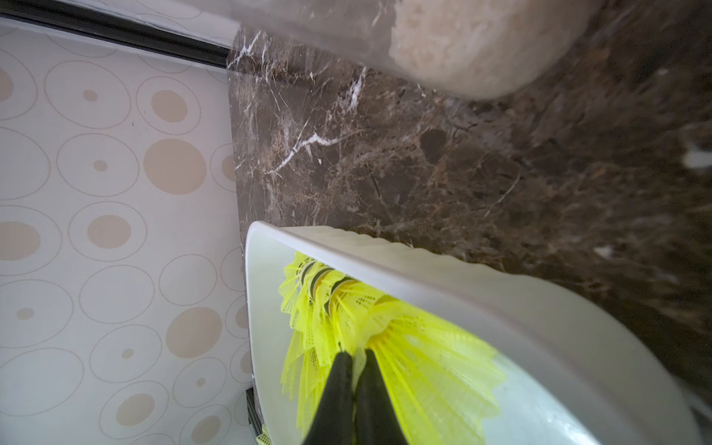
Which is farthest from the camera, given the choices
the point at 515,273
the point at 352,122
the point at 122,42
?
the point at 122,42

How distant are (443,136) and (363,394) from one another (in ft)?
0.36

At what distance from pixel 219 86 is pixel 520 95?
623 mm

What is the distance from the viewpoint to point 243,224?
49.6 centimetres

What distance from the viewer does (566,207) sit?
0.09 m

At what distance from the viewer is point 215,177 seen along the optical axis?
0.56m

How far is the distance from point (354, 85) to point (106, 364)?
650mm

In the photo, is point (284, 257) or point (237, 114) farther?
point (237, 114)

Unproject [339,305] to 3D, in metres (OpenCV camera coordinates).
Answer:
(-0.008, 0.038, 0.121)

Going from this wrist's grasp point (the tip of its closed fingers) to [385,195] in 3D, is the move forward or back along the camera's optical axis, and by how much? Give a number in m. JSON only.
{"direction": "forward", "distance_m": 0.069}

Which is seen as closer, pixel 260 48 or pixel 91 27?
pixel 260 48

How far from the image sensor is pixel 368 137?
0.17 meters

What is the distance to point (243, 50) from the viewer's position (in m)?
0.39

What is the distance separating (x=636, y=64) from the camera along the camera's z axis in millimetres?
73

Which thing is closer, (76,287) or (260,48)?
(260,48)

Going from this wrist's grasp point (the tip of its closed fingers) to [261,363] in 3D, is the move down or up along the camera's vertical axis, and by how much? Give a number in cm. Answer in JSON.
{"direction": "down", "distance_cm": 6.7}

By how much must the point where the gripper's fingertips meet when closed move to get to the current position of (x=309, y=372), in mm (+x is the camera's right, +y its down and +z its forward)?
(-30, 42, 69)

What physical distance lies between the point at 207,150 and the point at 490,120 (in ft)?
1.93

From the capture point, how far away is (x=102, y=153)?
0.45 meters

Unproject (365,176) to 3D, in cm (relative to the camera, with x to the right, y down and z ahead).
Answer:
(0.8, -3.0, 17.8)

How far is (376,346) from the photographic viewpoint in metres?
0.10

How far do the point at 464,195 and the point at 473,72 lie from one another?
0.06 metres

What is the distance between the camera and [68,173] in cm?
42.5

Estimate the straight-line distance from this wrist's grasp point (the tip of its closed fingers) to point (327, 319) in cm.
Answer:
3.5

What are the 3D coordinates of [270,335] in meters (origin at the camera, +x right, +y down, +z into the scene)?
(-0.075, 0.094, 0.220)

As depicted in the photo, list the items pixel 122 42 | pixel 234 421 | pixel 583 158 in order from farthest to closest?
pixel 234 421
pixel 122 42
pixel 583 158
